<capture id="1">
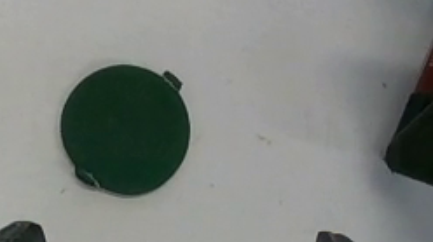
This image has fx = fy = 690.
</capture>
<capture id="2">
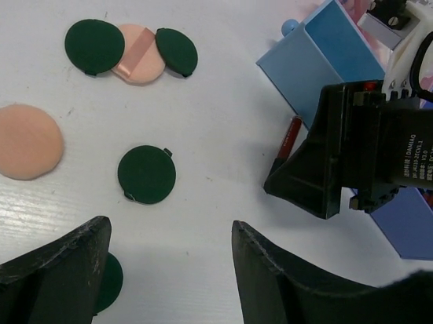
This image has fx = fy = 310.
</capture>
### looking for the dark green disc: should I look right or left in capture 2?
left

